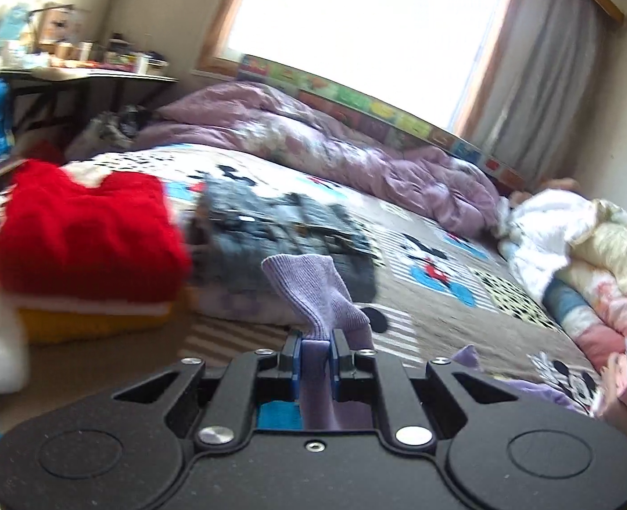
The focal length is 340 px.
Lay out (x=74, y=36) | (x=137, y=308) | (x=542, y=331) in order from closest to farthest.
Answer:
1. (x=137, y=308)
2. (x=542, y=331)
3. (x=74, y=36)

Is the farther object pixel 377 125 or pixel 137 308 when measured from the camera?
pixel 377 125

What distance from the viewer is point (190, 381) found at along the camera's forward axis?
80 mm

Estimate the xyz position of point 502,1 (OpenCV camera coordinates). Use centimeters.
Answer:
(109.5, -148.9, 128.7)

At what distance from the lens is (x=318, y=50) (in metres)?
1.534

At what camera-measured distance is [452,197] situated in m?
1.392

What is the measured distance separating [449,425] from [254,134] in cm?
134.1

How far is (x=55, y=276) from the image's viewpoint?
0.681ft

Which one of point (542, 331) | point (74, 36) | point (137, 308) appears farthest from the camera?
point (74, 36)

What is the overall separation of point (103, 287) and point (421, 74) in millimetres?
1842

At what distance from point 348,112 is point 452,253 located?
94.2 cm

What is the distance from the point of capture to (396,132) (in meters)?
1.613

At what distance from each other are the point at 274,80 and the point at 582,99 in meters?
1.848

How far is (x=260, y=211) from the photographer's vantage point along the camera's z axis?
411 mm

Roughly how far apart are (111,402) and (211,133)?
1.337m

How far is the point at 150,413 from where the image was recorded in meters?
0.063

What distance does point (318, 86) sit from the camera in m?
1.526

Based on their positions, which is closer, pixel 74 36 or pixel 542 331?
pixel 542 331

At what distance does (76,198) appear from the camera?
251 millimetres

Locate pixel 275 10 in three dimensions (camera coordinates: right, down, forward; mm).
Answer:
(-206, -1312, 1441)

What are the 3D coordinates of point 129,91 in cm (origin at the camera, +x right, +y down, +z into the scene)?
(-102.7, -91.8, 150.7)

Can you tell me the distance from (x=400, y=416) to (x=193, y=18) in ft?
6.474

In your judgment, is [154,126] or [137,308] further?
[154,126]
